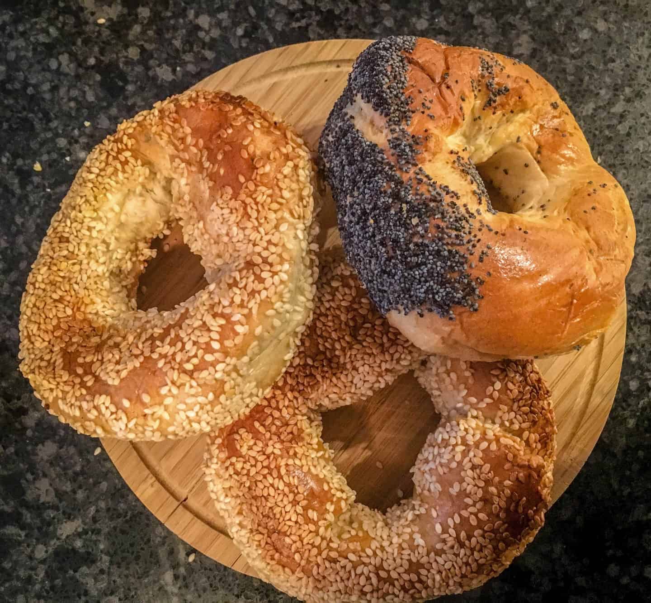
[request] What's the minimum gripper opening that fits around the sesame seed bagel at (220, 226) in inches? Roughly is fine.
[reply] 5in
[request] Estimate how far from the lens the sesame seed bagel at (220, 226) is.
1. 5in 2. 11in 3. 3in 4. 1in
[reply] 2
